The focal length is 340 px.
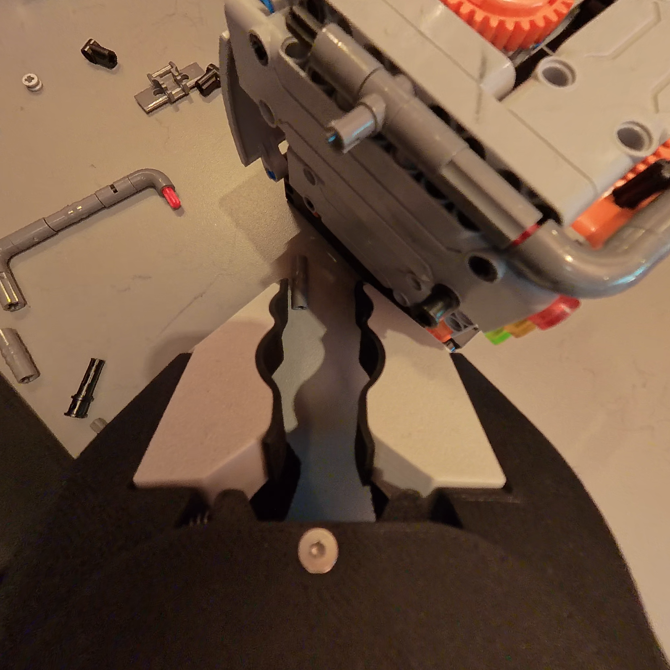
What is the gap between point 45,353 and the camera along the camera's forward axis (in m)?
0.140

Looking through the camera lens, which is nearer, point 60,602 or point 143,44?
point 60,602

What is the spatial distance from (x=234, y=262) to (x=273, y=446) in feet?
0.348

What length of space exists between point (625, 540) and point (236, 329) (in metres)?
0.172

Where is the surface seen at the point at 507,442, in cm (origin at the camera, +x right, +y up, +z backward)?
(3.5, -2.2, -7.3)

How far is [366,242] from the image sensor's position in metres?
0.104

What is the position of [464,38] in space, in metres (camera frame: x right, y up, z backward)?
(0.022, 0.051, -0.056)

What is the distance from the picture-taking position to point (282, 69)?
0.067m

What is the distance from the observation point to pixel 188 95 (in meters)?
0.170

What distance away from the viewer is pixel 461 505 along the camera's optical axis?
0.062 metres

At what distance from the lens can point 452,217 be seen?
0.062m

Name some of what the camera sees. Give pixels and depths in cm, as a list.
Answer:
- flat grey link [168, 88]: 16.7 cm
- black pin [85, 387]: 13.4 cm
- short grey tube [299, 284]: 15.0 cm
- orange gear [504, 1]: 6.0 cm
- grey sleeve [14, 354]: 13.3 cm
- bent grey pipe [72, 214]: 14.8 cm

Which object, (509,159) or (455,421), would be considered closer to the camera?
(509,159)

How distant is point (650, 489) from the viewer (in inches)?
5.85

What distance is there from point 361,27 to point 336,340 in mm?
111

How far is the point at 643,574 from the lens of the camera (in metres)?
0.142

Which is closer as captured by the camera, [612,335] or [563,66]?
[563,66]

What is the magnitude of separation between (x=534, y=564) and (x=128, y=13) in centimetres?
29.0
